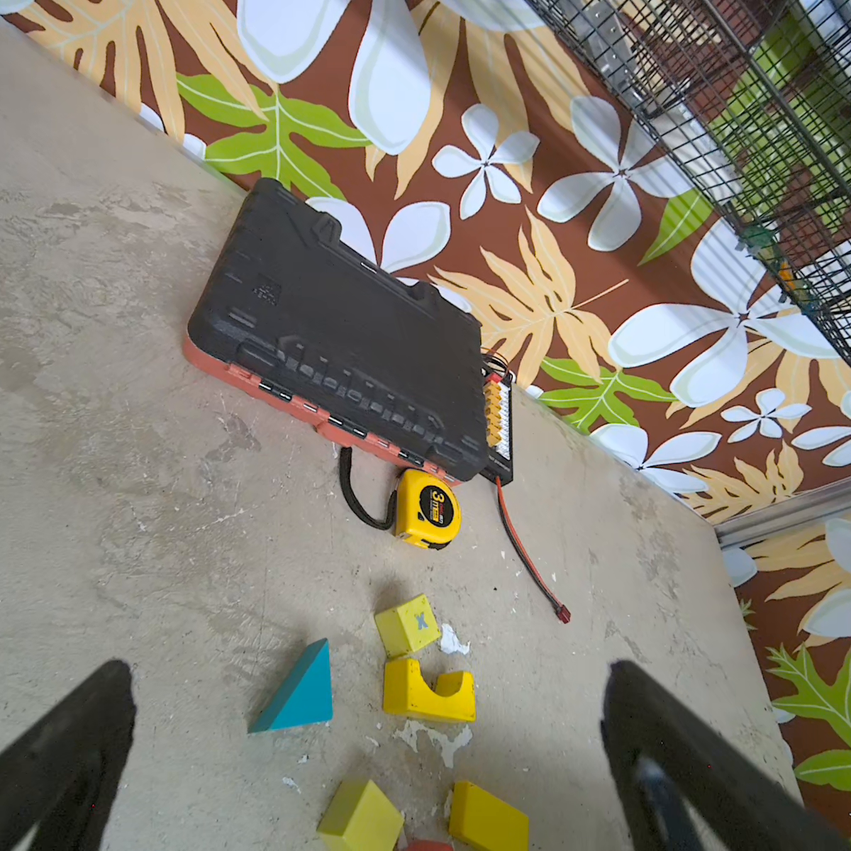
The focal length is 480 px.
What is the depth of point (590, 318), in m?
0.576
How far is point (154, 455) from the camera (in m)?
0.312
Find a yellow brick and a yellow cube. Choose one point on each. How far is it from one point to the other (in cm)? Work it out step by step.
Yellow brick: pixel (416, 701), depth ≈ 30.5 cm
Yellow cube: pixel (359, 825), depth ≈ 25.3 cm
Difference across the image ≈ 4.8 cm
Depth difference = 30.5 − 25.3 = 5.2 cm
Distance = √(difference across the image² + depth difference²) = √(4.8² + 5.2²) = 7.1 cm
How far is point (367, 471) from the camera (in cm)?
40.8
